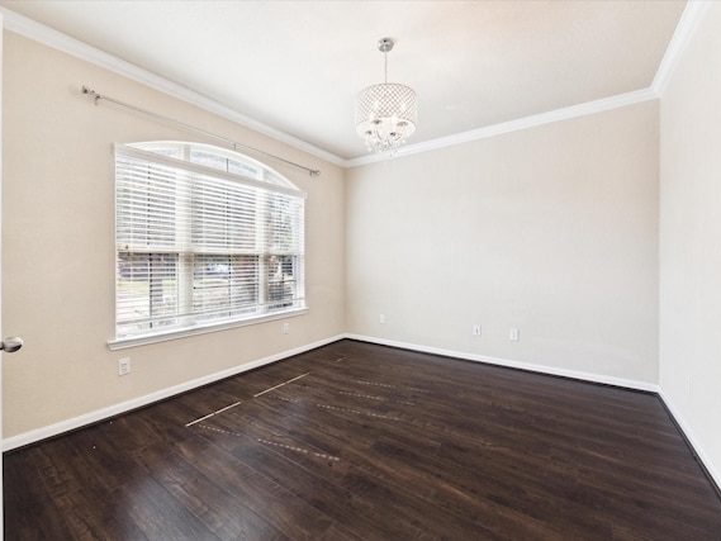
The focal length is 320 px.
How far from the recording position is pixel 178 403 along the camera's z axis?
2.69 metres

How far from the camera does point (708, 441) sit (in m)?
1.94

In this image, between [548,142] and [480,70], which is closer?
[480,70]

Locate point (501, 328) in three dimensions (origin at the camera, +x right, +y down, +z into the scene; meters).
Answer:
(1.61, 0.67, 3.75)

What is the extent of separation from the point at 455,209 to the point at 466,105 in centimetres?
119

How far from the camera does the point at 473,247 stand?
12.8 ft

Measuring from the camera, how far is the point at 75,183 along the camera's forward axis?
224 centimetres

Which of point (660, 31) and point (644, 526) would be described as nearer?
point (644, 526)

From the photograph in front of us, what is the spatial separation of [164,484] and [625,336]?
3.88 meters

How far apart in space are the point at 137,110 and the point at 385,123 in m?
2.05

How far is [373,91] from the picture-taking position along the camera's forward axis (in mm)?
2246

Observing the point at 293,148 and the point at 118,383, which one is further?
the point at 293,148

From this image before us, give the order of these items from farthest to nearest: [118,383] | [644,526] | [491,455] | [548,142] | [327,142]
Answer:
1. [327,142]
2. [548,142]
3. [118,383]
4. [491,455]
5. [644,526]

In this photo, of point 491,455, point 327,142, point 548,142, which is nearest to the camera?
point 491,455

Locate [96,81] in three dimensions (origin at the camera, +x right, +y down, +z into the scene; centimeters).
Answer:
(-200, -143, 236)

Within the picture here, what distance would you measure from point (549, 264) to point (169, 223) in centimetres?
378

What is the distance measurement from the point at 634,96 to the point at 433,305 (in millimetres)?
2833

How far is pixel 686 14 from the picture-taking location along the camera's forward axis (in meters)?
2.09

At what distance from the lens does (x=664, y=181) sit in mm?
2833

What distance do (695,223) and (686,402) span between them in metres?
1.24

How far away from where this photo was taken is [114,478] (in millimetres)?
1752

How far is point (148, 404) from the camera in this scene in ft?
8.60

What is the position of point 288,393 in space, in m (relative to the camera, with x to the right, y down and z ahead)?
(-0.67, 1.13, 2.94)
